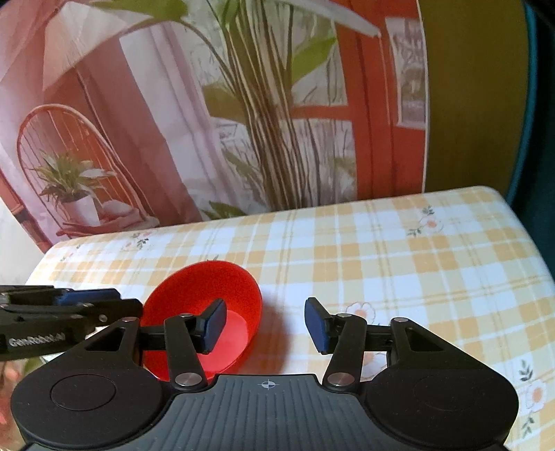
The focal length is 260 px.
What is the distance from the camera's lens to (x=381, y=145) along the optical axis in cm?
30.9

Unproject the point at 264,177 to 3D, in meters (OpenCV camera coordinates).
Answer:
(-0.006, -0.100, 0.392)

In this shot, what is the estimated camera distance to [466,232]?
0.771ft

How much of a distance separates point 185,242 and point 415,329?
32.9cm

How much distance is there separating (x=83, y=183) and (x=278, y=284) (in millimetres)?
487

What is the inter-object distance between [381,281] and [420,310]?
0.160 feet

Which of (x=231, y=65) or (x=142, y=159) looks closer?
(x=231, y=65)

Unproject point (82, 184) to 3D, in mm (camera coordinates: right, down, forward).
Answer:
(-407, -128, 452)

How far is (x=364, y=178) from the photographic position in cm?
34.4

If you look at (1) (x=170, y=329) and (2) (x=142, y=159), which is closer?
(1) (x=170, y=329)

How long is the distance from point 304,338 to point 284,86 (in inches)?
11.21

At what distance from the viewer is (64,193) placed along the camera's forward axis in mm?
483

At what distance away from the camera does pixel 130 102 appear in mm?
317

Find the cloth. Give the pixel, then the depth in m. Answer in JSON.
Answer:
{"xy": [399, 249], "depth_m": 0.249}

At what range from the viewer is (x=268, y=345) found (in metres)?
0.214

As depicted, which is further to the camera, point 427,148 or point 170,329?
point 427,148

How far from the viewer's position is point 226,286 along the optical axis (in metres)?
0.233

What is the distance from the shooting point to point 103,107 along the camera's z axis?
0.321 metres
